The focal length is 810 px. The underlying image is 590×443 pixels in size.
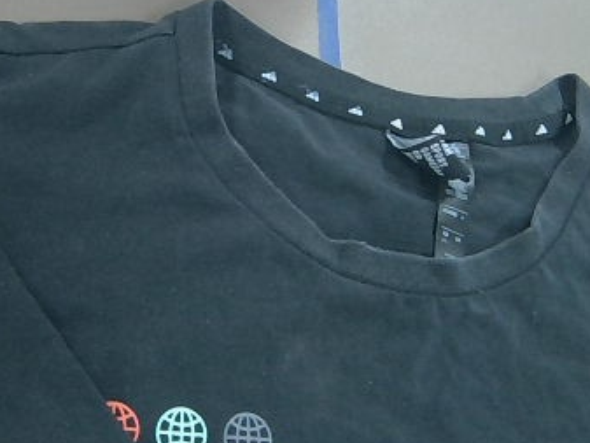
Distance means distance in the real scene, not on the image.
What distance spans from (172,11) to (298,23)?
0.195 ft

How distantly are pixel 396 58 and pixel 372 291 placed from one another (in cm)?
12.5

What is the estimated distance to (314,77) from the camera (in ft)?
1.17

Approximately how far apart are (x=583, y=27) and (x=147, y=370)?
11.97 inches

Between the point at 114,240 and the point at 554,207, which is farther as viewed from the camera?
the point at 554,207

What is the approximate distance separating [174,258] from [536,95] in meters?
0.20

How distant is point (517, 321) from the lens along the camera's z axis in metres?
0.34

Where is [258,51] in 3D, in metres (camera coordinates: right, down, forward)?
(-0.016, -0.074, 0.351)

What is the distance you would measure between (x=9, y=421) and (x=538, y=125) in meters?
0.27

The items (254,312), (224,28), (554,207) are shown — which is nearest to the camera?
(254,312)

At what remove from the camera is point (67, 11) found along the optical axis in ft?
1.09

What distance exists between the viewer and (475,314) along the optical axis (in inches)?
13.10

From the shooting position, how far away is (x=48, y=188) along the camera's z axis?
291 mm

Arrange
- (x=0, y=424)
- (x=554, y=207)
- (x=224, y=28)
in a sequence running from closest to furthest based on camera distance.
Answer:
(x=0, y=424) < (x=224, y=28) < (x=554, y=207)

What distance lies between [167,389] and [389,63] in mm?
191

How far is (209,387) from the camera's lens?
28.1 centimetres

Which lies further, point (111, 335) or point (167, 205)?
point (167, 205)

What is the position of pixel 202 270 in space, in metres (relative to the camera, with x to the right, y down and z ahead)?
(-0.034, 0.018, 0.298)

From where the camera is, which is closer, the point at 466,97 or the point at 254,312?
the point at 254,312

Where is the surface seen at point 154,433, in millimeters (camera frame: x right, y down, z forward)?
(-46, 70, 269)

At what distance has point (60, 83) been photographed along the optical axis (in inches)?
12.14

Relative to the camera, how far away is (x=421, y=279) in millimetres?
328

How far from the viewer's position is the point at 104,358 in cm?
27.2
